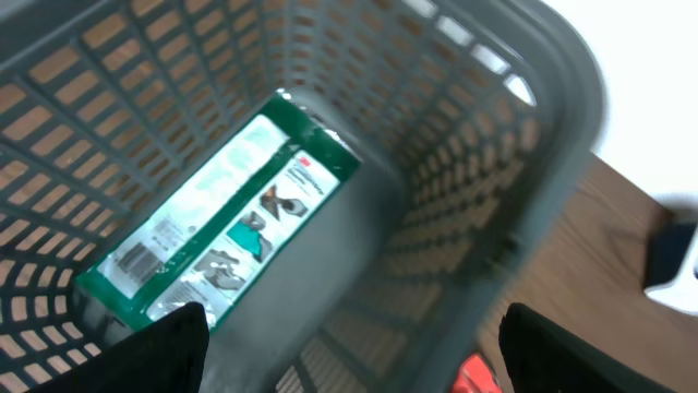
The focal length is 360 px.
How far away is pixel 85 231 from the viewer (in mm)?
329

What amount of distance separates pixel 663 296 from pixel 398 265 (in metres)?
0.418

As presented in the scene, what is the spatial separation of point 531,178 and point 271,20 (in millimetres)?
280

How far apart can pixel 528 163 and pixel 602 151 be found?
1.273 ft

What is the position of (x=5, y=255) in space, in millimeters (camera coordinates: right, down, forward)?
(-266, 45, 270)

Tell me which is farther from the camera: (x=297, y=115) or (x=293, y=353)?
(x=297, y=115)

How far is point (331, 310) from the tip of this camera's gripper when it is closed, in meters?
0.309

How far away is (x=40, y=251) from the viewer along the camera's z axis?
29.8 cm

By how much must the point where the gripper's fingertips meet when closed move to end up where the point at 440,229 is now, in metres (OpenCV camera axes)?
(0.075, -0.007, 0.201)

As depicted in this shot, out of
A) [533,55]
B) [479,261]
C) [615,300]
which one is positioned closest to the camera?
[479,261]

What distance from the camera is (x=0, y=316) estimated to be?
10.62 inches

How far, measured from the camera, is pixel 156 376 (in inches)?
3.03

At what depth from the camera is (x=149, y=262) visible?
36.5 cm

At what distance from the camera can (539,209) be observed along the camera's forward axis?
0.626 feet

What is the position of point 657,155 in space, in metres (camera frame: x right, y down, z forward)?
(0.413, -0.056, 0.474)

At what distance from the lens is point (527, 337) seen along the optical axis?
0.265ft

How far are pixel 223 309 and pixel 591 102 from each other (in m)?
0.366

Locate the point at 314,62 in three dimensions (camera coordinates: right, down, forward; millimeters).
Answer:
(-43, -155, 407)

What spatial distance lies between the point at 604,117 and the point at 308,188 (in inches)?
11.50

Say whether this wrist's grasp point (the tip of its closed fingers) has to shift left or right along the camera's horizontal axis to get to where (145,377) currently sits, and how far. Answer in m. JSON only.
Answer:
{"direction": "left", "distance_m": 0.042}

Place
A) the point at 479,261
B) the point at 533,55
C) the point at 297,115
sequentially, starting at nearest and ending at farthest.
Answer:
the point at 479,261
the point at 533,55
the point at 297,115

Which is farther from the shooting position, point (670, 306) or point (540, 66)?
point (670, 306)

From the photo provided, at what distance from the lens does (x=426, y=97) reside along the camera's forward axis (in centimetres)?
34.2

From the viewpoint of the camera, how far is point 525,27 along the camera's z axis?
0.778ft

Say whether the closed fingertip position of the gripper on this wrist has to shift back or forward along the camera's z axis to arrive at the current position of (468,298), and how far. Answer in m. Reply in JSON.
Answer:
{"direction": "forward", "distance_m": 0.088}

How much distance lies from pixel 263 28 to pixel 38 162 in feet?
0.717

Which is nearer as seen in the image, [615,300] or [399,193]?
[399,193]
